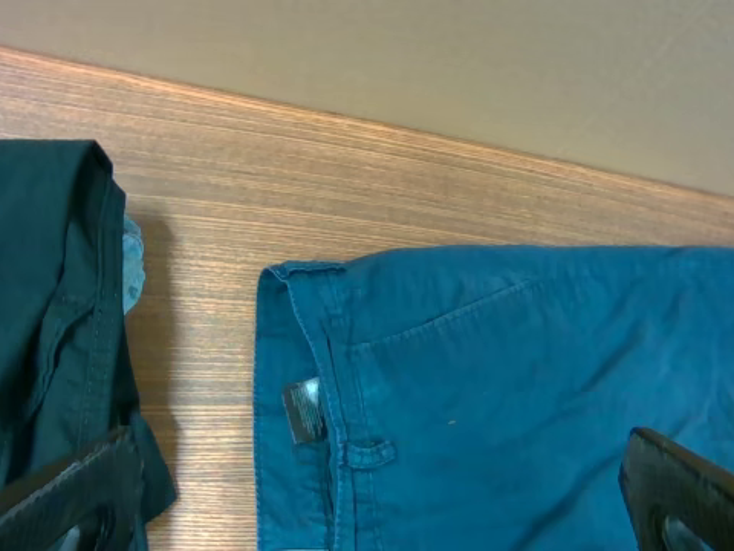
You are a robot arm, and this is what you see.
| sensor-to-spot at pixel x=545, y=502 distance | 30.3 centimeters |
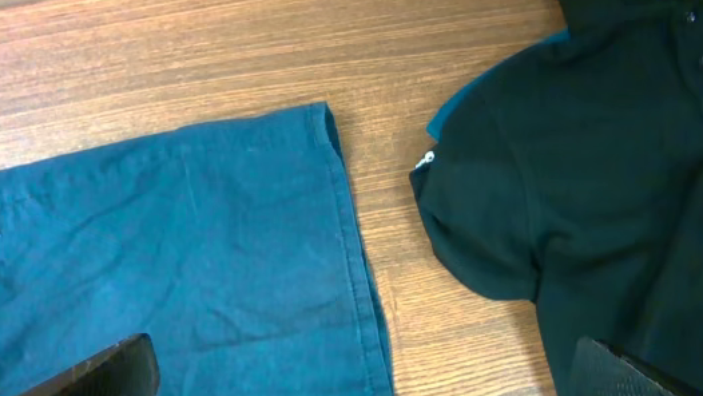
| sensor-to-spot at pixel x=551, y=195 distance | 29.4 centimeters |
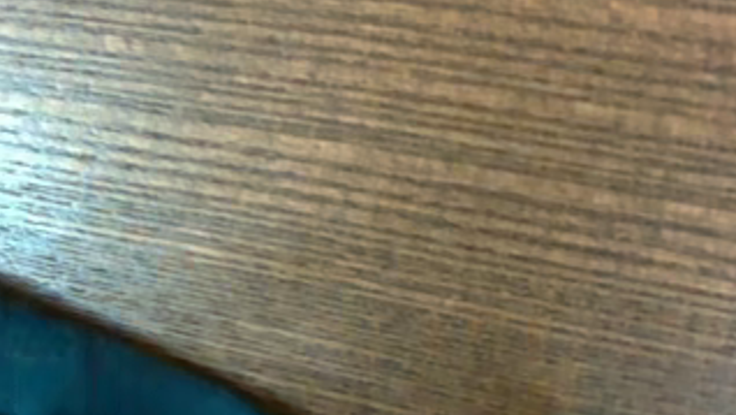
| sensor-to-spot at pixel x=626, y=165 distance | 10.7 centimeters |
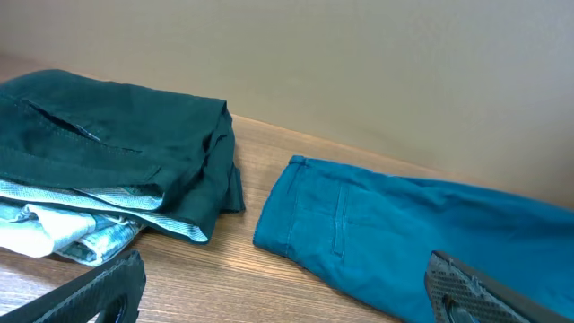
| sensor-to-spot at pixel x=121, y=158 distance | 28.2 centimeters |
